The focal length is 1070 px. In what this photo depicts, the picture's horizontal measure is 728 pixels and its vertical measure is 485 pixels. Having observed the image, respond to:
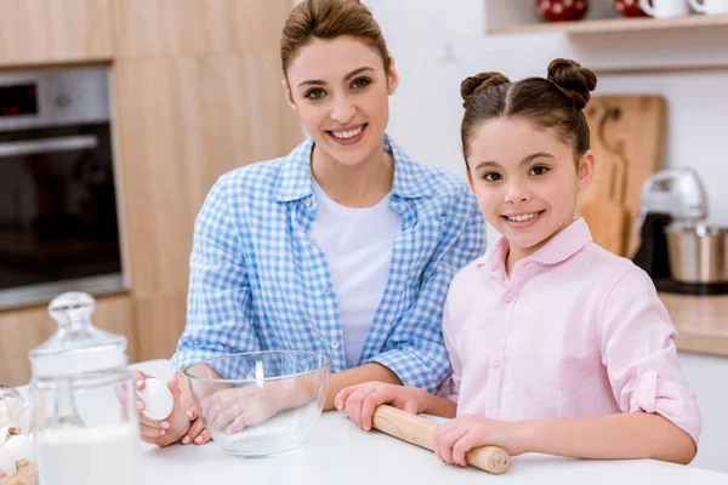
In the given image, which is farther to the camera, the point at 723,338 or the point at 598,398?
the point at 723,338

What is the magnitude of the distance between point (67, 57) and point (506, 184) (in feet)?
6.93

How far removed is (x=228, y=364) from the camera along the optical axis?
4.89 ft

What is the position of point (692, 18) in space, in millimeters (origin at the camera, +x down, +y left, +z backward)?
(-529, -775, -2533)

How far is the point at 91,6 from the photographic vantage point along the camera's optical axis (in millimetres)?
3244

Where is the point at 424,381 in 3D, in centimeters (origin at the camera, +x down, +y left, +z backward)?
(22, -10, -172)

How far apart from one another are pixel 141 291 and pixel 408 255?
70.2 inches

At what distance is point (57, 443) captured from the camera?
1088mm

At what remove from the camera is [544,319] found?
1489 mm

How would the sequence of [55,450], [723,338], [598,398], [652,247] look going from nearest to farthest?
[55,450], [598,398], [723,338], [652,247]

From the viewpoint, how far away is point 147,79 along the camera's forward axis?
11.0ft

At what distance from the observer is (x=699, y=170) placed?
2896 mm

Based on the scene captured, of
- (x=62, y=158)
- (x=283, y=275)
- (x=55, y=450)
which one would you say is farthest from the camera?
(x=62, y=158)

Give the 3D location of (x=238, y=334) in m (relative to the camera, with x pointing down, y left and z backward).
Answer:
(0.15, 0.21, -1.79)

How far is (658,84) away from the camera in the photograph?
9.64 ft

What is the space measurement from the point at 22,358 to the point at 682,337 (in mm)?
1899

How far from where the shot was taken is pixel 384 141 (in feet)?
6.52

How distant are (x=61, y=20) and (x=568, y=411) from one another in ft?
7.46

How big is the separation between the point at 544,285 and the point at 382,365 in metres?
0.35

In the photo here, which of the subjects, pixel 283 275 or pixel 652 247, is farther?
pixel 652 247

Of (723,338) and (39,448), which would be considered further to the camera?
(723,338)

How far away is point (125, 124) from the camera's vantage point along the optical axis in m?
3.34

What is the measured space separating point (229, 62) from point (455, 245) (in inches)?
71.1
